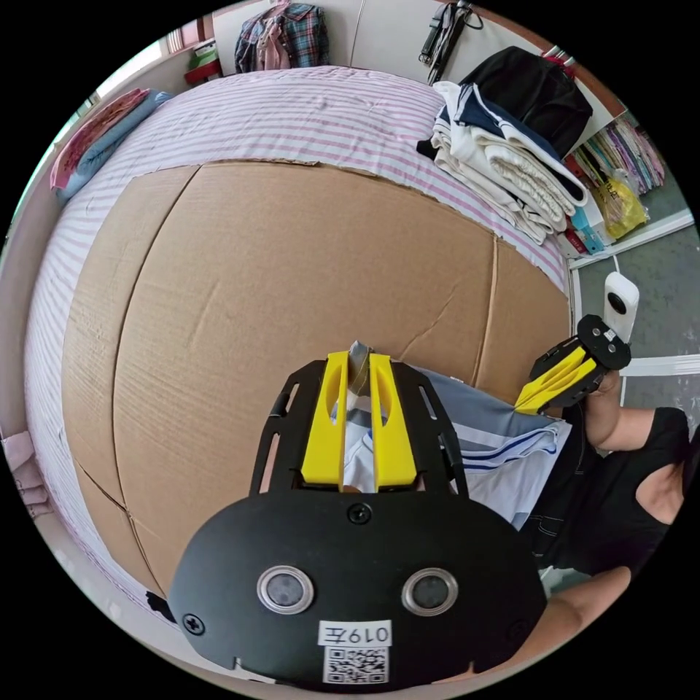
For this image, determine the depth of the spot at pixel <413, 319>.
(1) 52.3cm
(2) 24.8cm
(2) 24.8cm

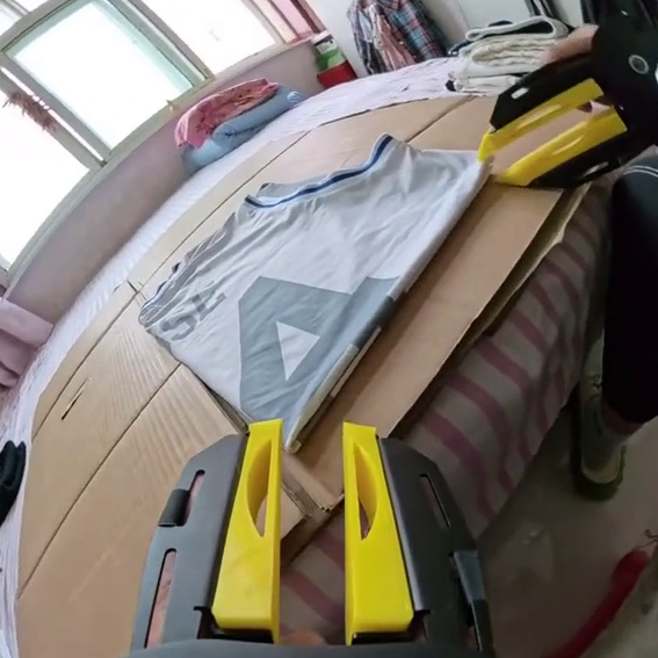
For this image, determine the depth of the spot at pixel <72, 203>.
(1) 183.8cm
(2) 294.5cm
(1) 183.8cm

